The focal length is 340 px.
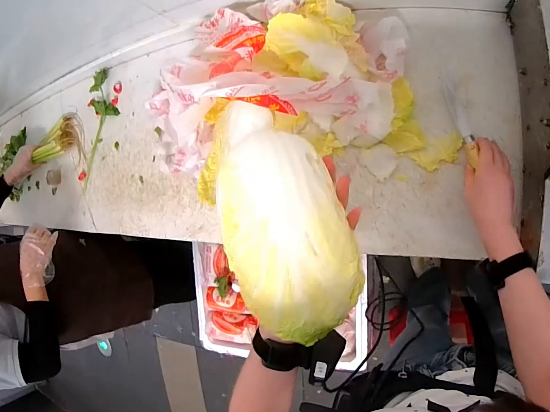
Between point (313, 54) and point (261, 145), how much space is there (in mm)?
280

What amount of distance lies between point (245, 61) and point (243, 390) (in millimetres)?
446

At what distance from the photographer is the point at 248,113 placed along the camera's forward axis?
0.509 m

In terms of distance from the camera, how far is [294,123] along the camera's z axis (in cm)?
53.3

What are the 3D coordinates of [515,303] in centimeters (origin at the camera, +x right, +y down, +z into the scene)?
(26.7, 10.8, 30.3)

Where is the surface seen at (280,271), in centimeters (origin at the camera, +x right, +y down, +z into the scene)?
(0.3, 4.4, 23.0)

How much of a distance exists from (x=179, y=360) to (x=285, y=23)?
185.4 centimetres

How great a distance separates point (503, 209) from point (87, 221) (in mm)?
911

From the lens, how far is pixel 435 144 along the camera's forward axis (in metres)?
0.475

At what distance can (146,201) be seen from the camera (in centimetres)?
72.1

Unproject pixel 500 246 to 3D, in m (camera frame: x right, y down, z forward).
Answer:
(0.268, 0.045, 0.342)

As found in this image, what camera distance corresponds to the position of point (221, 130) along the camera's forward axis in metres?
0.517

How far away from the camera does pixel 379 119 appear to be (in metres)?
0.479

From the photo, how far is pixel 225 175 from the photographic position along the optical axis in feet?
0.880

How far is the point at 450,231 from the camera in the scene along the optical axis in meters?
0.474

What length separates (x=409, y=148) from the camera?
486mm

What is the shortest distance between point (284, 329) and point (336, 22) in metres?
0.459

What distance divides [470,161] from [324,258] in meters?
0.316
